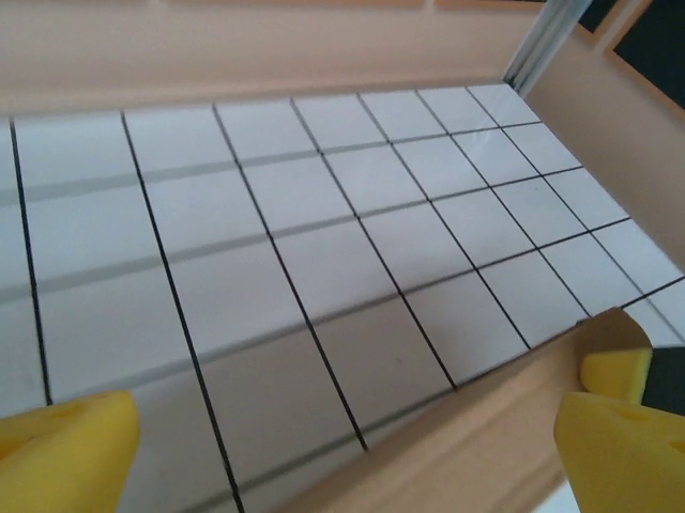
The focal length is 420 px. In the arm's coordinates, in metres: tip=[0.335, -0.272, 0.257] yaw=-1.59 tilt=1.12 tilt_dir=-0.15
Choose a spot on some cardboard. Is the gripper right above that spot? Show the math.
Cardboard: pixel (478, 453)
Spot straight below the gripper: below the image
Gap right in the image ≈ 0.083 m
Gap up in the image ≈ 0.014 m
Image right, in the arm's axes = (cos(yaw), sin(yaw)) = (cos(-1.59), sin(-1.59)) = (-0.019, -1.000)
Image up, in the arm's axes = (-sin(yaw), cos(yaw)) = (1.000, -0.019)
Move = gap right * image right + gap up * image up = 0.083 * (-0.019, -1.000) + 0.014 * (1.000, -0.019) = (0.012, -0.083) m
Goal = tip + move = (0.335, -0.272) + (0.012, -0.083) = (0.347, -0.355) m
Distance to move = sqrt(0.012^2 + (-0.083)^2) = 0.084 m
Lined up (within 0.02 m)? 0.084 >= 0.02, so no
